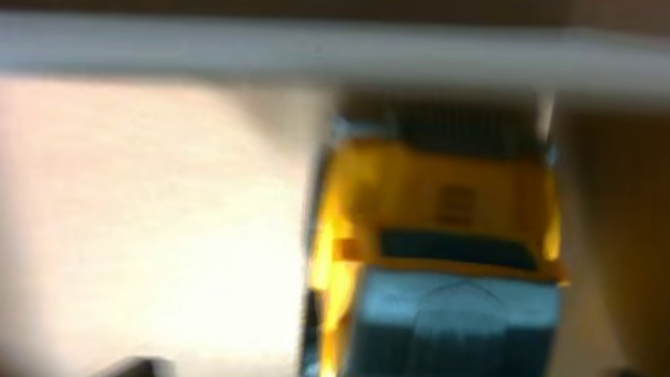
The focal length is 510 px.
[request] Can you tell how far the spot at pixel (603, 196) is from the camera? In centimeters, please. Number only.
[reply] 15.3
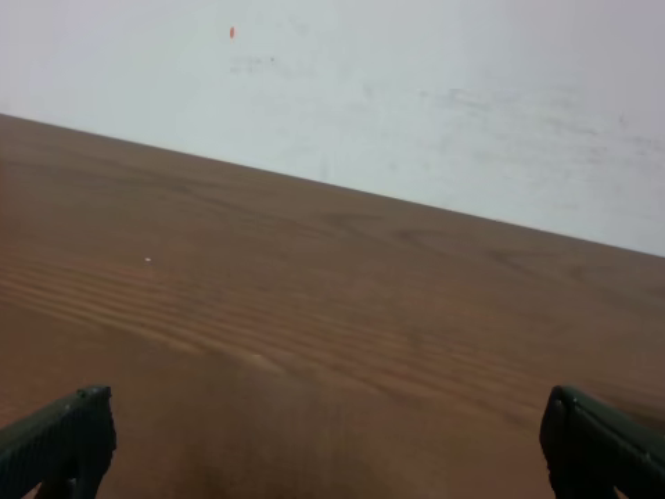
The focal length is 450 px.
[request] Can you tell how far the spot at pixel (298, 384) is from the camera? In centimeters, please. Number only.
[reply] 31.3
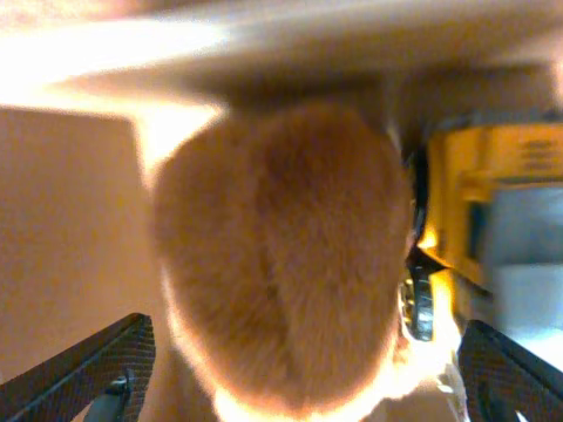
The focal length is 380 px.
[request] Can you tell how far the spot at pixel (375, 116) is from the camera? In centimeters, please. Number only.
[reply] 15.6
